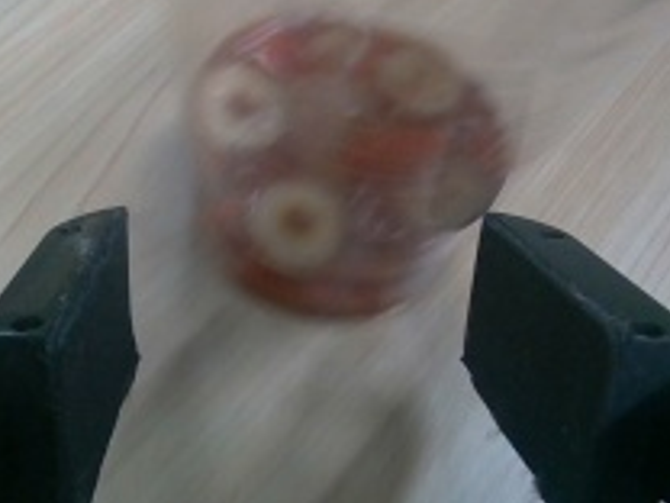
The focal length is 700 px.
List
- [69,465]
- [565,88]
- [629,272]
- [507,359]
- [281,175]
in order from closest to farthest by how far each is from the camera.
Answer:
[69,465] → [507,359] → [281,175] → [629,272] → [565,88]

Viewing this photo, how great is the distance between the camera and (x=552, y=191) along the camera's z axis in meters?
0.15

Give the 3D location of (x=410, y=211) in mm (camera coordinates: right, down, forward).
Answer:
(12, -7, 121)

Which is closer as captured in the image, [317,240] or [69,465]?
[69,465]

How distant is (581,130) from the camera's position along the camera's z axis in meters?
0.16

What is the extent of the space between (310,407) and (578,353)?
5.2 cm

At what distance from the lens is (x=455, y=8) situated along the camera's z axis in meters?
0.17

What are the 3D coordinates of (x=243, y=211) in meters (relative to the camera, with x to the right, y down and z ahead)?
(-0.016, -0.007, 0.117)

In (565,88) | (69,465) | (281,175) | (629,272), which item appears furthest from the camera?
(565,88)

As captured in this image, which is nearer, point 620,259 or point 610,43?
point 620,259

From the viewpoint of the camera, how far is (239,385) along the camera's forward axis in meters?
0.12

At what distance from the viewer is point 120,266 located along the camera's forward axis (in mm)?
91

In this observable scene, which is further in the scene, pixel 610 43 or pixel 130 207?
pixel 610 43

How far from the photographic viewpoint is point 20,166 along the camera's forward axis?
0.426 ft

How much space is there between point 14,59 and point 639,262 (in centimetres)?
13.3

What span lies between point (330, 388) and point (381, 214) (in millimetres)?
31

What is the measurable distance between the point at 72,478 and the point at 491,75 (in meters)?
0.13

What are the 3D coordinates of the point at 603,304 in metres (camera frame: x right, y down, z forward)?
(0.028, 0.006, 0.079)

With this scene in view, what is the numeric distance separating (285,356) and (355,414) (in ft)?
0.05

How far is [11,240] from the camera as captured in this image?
122 mm

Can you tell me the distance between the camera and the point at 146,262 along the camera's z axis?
0.12 m

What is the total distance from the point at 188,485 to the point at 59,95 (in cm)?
8.3

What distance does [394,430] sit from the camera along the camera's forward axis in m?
0.12
